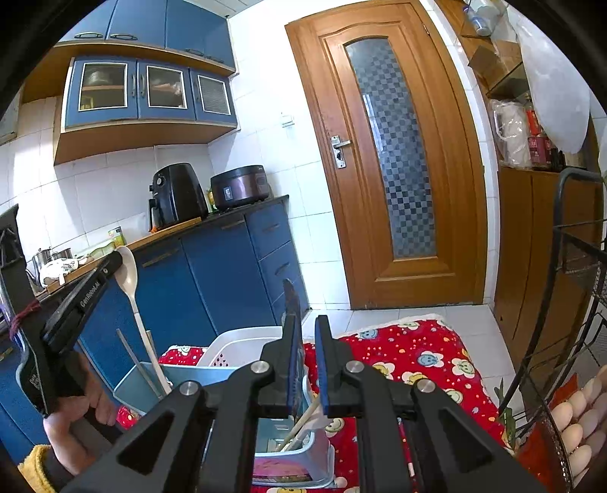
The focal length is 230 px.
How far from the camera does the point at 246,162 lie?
4.514ft

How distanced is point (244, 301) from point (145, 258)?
504mm

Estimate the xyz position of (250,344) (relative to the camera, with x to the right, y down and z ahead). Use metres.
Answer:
(-0.081, 0.121, 0.328)

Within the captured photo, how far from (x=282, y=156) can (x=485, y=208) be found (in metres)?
1.19

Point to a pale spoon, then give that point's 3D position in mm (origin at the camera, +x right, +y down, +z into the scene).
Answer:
(127, 277), at (-189, 15, 196)

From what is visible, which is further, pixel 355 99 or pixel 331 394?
pixel 355 99

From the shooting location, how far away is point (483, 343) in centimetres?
84.7

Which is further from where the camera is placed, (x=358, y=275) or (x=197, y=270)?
(x=358, y=275)

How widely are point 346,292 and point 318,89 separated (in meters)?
1.24

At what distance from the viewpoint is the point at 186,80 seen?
2.800 ft

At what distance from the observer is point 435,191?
102.3 centimetres

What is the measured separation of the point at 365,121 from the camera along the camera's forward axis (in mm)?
1010

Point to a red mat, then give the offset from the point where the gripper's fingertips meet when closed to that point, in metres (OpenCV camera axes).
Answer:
(417,353), offset (0.164, 0.094, 0.164)

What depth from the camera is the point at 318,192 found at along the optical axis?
1287 mm

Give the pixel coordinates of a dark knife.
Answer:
[291,303]

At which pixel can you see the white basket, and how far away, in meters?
[243,341], 0.329 meters

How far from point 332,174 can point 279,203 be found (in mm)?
348

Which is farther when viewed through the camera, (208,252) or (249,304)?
(249,304)

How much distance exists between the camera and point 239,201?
114.0cm

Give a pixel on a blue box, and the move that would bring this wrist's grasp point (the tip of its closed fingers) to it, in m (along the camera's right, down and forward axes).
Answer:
(131, 391), offset (-0.182, 0.097, 0.036)

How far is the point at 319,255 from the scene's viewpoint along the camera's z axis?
143.7 centimetres

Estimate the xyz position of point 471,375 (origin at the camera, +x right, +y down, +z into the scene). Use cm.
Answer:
(21.9, 14.6, 22.0)
